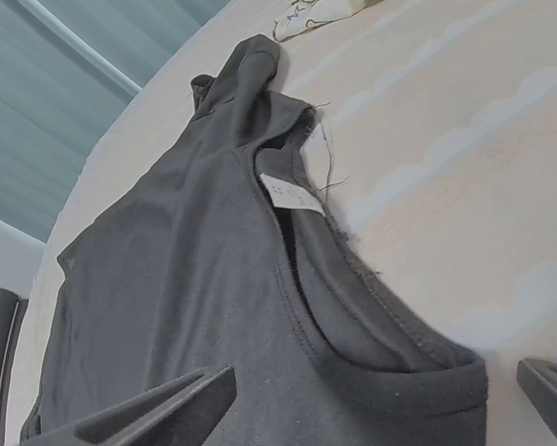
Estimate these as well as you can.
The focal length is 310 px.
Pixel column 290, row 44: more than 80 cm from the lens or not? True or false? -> false
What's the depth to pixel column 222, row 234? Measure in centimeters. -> Pixel column 222, row 234 has a depth from the camera of 21.0 cm.
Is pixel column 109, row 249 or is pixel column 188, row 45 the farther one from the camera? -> In this photo, of pixel column 109, row 249 and pixel column 188, row 45, the more distant one is pixel column 188, row 45.
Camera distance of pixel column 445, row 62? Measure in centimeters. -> Pixel column 445, row 62 lies at roughly 14.8 cm from the camera.
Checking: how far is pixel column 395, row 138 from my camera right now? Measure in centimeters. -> Seen from the camera, pixel column 395, row 138 lies at a depth of 15.0 cm.
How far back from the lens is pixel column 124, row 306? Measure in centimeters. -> Seen from the camera, pixel column 124, row 306 lies at a depth of 29.0 cm.
